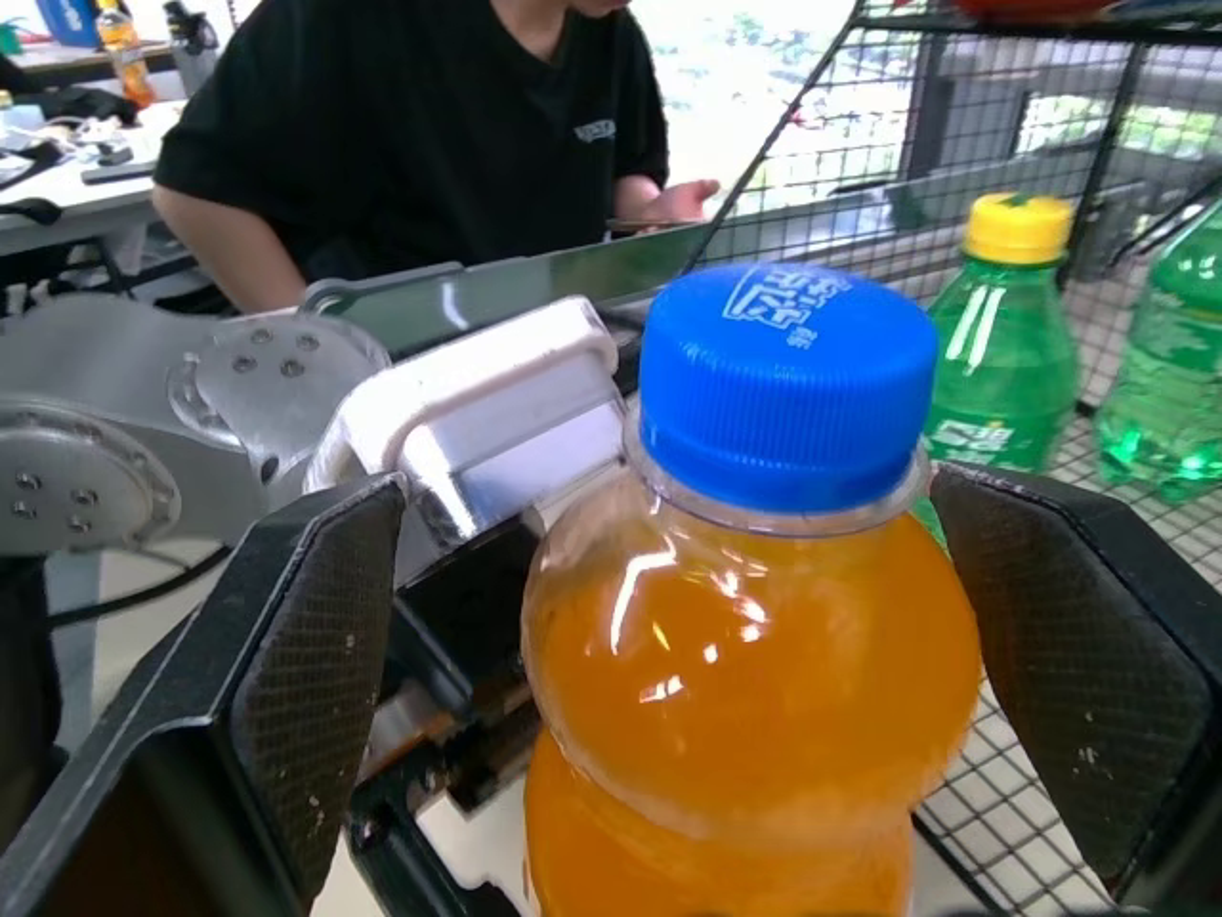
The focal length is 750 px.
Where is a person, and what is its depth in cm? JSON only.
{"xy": [422, 115], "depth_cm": 77.6}
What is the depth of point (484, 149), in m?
0.816
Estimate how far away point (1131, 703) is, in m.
0.064
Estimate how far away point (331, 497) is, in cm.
8.3
